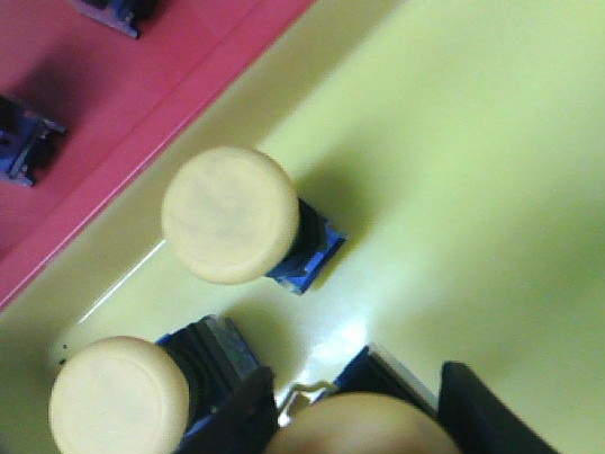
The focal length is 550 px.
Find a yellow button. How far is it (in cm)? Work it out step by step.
Location: (231, 205)
Edge pixels: (162, 215), (298, 215)
Span in pixels = 298 - 162 = 136 px
Physical span ~ 3.8 cm
Depth = focal length * physical span / span in pixels = 550 * 3.8 / 136 = 15.4 cm
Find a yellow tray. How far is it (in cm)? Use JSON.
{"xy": [513, 157], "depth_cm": 21.5}
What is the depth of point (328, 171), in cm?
22.5
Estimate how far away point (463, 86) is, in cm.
22.0
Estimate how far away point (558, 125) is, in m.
0.214
